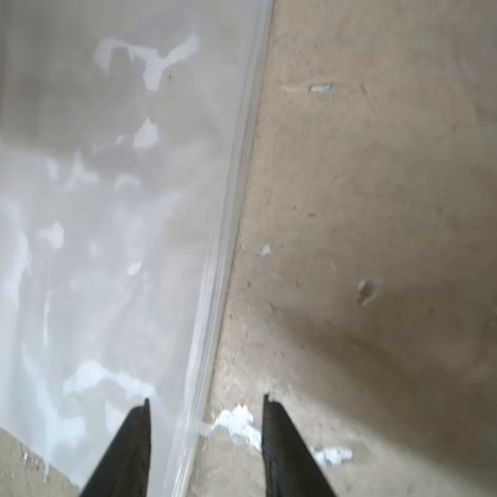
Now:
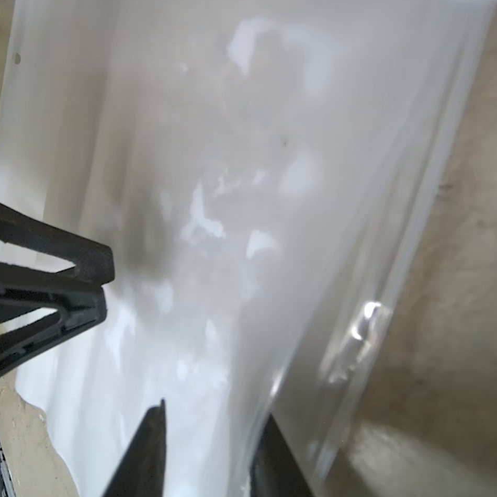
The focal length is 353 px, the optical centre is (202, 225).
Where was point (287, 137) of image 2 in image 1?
[133, 111]
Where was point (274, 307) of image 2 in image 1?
[133, 217]
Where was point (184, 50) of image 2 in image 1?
[60, 54]
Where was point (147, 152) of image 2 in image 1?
[33, 129]
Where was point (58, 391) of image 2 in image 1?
out of view
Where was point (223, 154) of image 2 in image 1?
[94, 125]
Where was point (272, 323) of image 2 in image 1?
[133, 227]
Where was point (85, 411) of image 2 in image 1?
out of view
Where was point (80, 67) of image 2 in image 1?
out of view
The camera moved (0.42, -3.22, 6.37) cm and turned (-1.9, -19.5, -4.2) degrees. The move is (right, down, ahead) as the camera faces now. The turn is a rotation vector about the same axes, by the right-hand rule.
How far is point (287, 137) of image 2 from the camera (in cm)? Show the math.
Match in image 1: (133, 111)
Lens distortion: small, but non-square pixels can throw off triangulation
Depth by eye ≈ 10.1 cm
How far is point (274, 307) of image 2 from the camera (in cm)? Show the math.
Match in image 1: (133, 217)
Lens distortion: small, but non-square pixels can throw off triangulation
Depth by eye ≈ 10.5 cm
